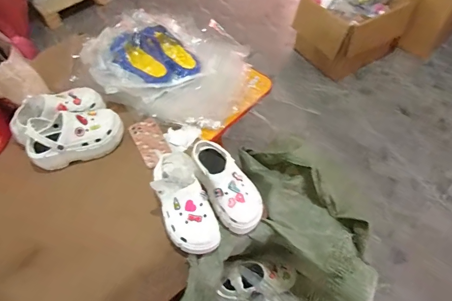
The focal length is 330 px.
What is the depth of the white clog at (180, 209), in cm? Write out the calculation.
Opposite edges: (162, 155), (203, 254)
Physical size ≈ 25.2 cm
Size in pixels = √((203 - 162)² + (254 - 155)²) = 107 px
Depth = focal length · physical size / size in pixels = 330 · 25.2 / 107 = 77.7 cm
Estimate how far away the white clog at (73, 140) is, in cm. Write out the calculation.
Opposite edges: (25, 150), (122, 123)
Physical size ≈ 27.4 cm
Size in pixels = √((122 - 25)² + (150 - 123)²) = 101 px
Depth = focal length · physical size / size in pixels = 330 · 27.4 / 101 = 89.5 cm
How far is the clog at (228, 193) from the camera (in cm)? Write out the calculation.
Opposite edges: (201, 139), (253, 230)
Physical size ≈ 25.5 cm
Size in pixels = √((253 - 201)² + (230 - 139)²) = 105 px
Depth = focal length · physical size / size in pixels = 330 · 25.5 / 105 = 80.1 cm
